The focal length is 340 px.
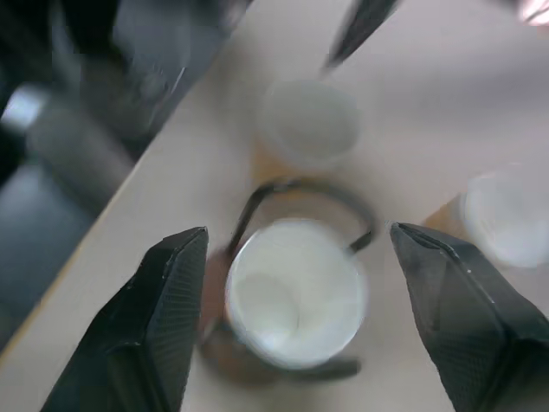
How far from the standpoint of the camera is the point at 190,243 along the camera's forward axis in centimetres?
8.6

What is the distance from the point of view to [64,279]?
0.779 feet

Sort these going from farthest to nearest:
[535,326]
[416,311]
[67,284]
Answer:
[67,284], [416,311], [535,326]

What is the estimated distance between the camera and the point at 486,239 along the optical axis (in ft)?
0.796

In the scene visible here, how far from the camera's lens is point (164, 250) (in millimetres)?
76

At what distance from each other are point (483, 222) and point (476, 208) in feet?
0.040

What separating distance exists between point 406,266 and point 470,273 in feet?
0.086

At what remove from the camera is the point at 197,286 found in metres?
0.093

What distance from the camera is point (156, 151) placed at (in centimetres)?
29.6

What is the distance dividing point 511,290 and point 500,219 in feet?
0.736

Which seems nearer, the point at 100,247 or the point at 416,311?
the point at 416,311

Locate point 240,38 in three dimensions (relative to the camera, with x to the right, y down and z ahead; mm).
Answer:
(-38, -188, 383)

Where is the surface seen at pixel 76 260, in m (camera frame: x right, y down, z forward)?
(-0.144, 0.039, 0.245)

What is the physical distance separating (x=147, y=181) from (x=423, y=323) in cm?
25.0

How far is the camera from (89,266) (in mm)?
246

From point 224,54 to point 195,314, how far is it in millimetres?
339

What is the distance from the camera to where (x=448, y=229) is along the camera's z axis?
0.833 ft

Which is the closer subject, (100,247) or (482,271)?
(482,271)

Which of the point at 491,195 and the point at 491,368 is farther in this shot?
the point at 491,195

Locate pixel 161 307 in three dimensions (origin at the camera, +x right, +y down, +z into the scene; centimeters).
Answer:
(-2.1, 1.9, 6.4)

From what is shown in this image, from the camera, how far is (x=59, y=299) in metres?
0.231

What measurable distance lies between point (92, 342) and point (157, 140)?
0.265 meters

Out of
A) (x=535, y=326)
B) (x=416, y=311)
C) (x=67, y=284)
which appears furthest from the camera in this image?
(x=67, y=284)
